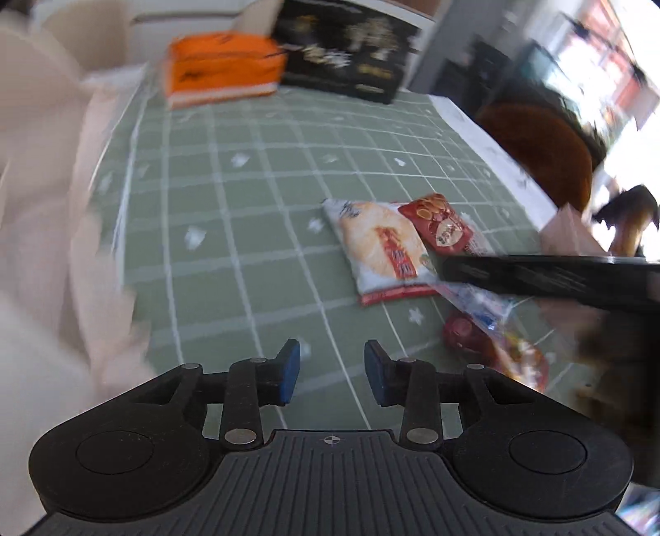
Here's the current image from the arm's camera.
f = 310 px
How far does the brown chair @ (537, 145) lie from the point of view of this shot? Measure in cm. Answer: 83.2 cm
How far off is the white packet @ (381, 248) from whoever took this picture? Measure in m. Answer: 0.237 m
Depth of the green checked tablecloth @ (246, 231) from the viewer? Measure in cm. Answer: 23.6 cm
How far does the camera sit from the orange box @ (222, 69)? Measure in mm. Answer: 302 mm
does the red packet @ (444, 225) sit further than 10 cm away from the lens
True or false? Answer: true
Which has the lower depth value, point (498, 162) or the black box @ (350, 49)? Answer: the black box @ (350, 49)
